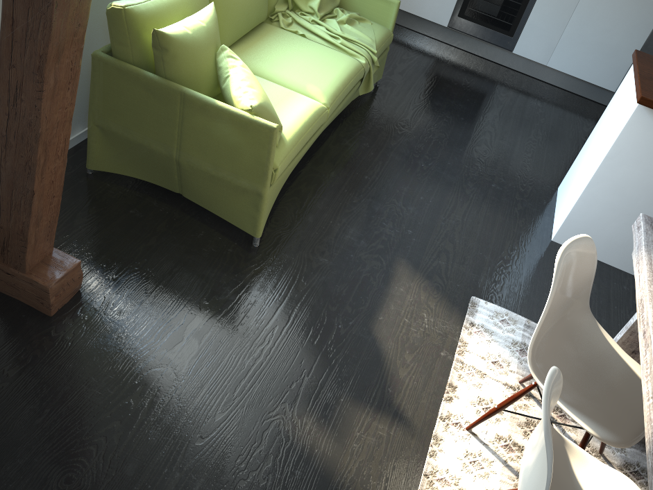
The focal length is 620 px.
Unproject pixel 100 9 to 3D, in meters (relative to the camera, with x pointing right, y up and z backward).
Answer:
(-1.02, 1.06, -2.78)

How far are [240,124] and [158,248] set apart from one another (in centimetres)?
64

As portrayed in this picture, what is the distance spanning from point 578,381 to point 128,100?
81.1 inches

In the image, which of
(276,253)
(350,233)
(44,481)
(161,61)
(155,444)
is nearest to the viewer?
(44,481)

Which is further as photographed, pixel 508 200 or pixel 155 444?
pixel 508 200

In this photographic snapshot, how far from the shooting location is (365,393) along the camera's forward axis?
91.4 inches

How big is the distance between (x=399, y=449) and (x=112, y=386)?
102 centimetres

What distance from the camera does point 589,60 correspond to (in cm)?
497

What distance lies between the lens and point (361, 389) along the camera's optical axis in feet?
7.66

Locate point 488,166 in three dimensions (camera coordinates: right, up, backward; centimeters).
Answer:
(102, 50, -388)

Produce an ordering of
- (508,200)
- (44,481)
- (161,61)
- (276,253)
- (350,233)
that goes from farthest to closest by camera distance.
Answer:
(508,200) → (350,233) → (276,253) → (161,61) → (44,481)

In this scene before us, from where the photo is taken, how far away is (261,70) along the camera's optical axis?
3.14 metres

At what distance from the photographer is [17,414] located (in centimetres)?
193

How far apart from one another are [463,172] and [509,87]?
1594mm

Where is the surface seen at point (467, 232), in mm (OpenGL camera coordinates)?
(752, 69, -3283)

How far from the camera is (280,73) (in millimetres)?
3145

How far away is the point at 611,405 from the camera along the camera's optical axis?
2017 millimetres

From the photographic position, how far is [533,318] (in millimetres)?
2888

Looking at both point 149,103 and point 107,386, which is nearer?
point 107,386

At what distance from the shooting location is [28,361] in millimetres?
2080

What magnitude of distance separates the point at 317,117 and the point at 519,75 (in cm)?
291

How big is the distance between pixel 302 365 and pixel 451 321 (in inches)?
30.0

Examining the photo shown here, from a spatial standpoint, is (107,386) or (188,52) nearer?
(107,386)
